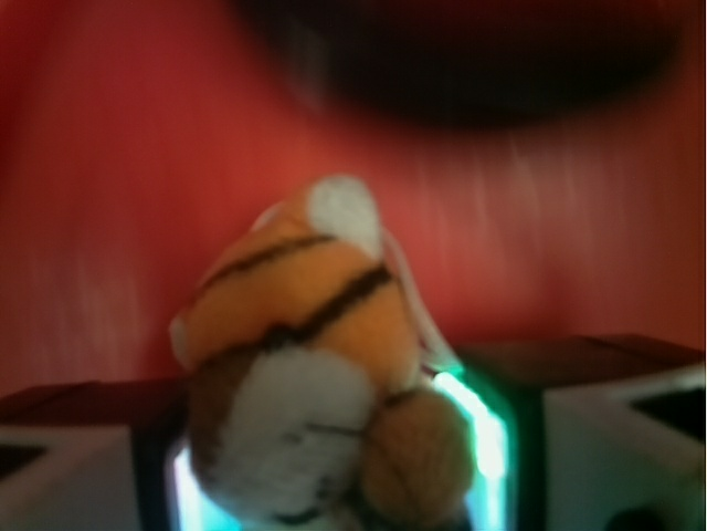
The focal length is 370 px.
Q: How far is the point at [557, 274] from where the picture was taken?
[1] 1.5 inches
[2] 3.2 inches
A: 2
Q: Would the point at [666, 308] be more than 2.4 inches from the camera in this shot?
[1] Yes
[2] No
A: 1
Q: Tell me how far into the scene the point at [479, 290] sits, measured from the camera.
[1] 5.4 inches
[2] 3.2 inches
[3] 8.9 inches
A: 2
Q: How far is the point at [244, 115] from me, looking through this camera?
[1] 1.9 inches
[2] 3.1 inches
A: 2
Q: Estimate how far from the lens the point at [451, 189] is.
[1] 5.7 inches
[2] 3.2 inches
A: 2
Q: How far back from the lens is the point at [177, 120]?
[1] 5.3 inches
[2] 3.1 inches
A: 2
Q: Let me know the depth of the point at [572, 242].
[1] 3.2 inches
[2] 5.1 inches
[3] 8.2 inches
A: 1
